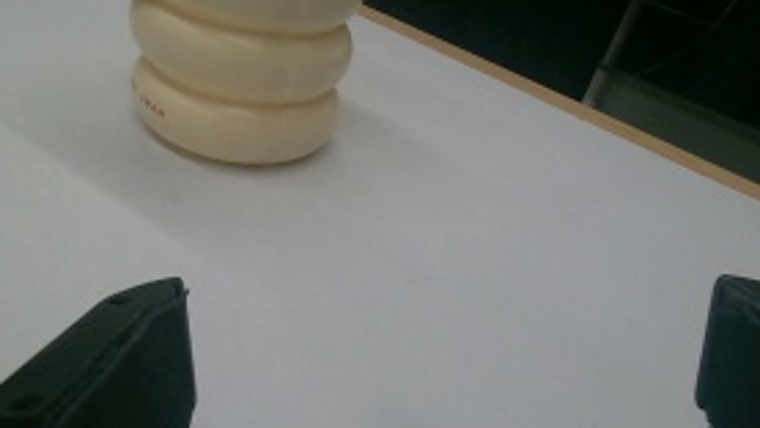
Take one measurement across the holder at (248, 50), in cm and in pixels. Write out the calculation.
Actual size ≈ 9.2 cm
Edges: (141, 50), (349, 50)
Apparent size = 349 - 141 = 208 px
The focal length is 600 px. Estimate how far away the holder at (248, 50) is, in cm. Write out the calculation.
Depth = focal length · actual size / apparent size = 600 · 9.2 / 208 = 26.5 cm
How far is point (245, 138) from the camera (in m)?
0.28
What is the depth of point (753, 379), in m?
0.08
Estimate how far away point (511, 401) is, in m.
0.21
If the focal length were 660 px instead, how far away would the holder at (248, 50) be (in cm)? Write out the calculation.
Depth = focal length · actual size / apparent size = 660 · 9.2 / 208 = 29.2 cm
